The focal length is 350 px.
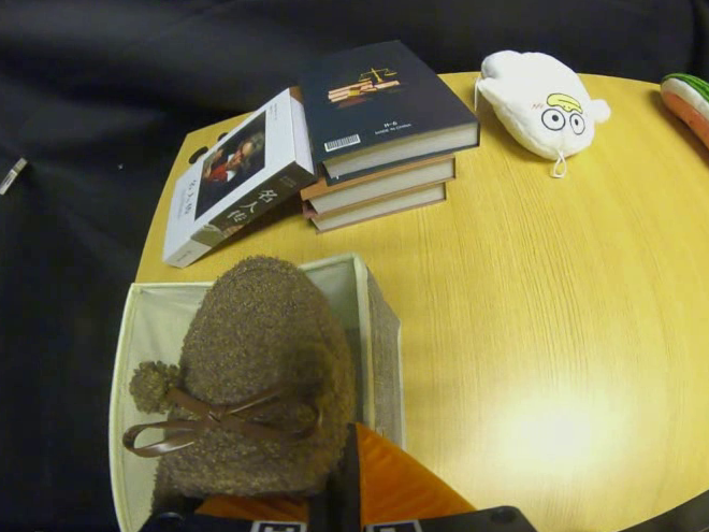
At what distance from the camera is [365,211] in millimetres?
411

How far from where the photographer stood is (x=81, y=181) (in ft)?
2.19

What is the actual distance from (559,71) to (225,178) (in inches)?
18.47

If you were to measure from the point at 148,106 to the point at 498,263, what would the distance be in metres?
0.74

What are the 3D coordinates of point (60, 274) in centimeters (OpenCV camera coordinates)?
(-70.1, 0.8, 62.9)

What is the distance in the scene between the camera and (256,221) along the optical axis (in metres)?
0.48

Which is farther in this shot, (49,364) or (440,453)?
(49,364)

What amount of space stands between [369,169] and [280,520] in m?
0.34

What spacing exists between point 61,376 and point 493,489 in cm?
86.7

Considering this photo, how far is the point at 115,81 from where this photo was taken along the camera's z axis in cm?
49.6

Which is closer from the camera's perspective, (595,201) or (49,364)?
(595,201)

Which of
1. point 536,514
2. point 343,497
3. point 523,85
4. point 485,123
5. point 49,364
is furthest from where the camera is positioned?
point 49,364

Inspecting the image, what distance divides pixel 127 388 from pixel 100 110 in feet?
2.35

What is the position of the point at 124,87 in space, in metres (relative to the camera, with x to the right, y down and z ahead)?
(-0.464, -0.435, 0.519)

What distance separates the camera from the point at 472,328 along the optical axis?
337mm

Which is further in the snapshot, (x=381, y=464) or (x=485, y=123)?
(x=485, y=123)

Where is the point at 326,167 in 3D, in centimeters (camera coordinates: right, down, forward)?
(-2.8, -11.4, 34.0)

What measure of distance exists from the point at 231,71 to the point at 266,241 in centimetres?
43.0

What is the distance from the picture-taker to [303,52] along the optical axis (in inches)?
21.38

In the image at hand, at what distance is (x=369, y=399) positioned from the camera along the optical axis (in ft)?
0.54

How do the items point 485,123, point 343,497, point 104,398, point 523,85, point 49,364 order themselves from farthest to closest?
point 104,398 → point 49,364 → point 485,123 → point 523,85 → point 343,497

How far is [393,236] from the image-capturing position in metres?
0.41

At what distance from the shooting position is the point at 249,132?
0.42 m
